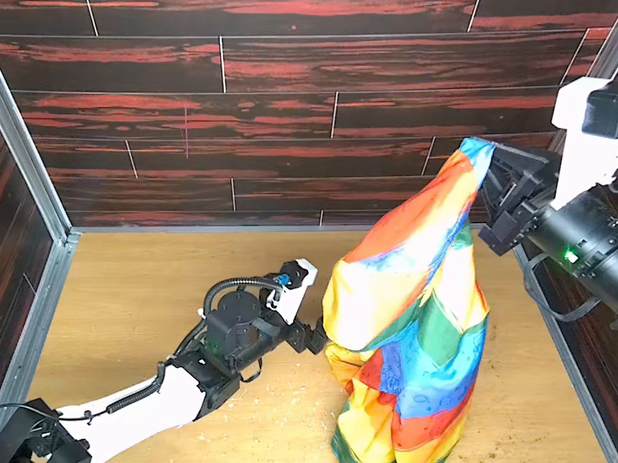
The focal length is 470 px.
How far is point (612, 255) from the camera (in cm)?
36.4
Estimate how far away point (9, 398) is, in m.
0.98
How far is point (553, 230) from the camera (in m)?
0.39
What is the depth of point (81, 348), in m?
1.02
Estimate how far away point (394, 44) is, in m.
0.89
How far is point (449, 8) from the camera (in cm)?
82.9
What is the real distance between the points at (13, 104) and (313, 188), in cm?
68.3
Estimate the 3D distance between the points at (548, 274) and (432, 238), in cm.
86.5
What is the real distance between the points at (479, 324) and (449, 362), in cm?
6.6
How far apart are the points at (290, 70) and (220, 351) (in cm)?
58.0
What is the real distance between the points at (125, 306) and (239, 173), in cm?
40.6
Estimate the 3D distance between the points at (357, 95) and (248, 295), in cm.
54.5
